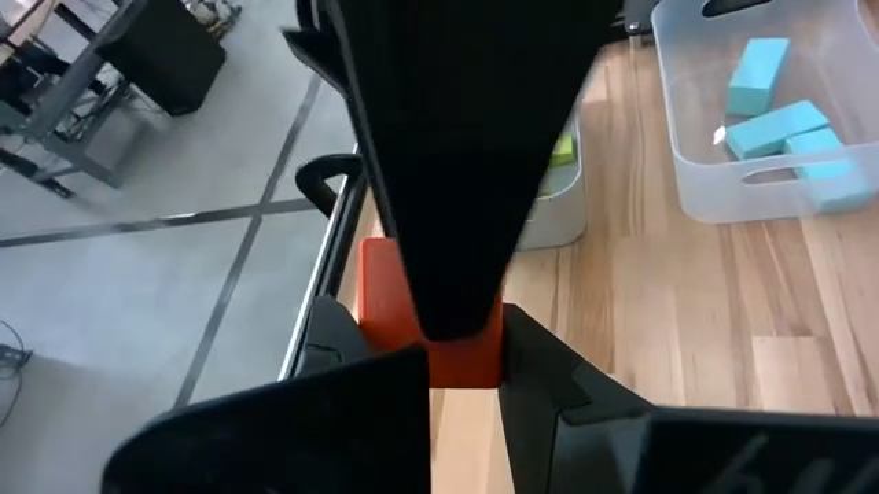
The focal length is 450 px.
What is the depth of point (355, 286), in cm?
46.3
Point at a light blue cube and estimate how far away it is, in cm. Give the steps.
Position in the image: (749, 93)
Edge pixels: (744, 114), (766, 38)
Size in the image = √((766 − 744)² + (114 − 38)²) = 79 px
Real size ≈ 6.9 cm
Distance = focal length × real size / size in the image = 450 × 6.9 / 79 = 39.3 cm
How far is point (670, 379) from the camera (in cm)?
30.2
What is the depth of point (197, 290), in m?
2.054
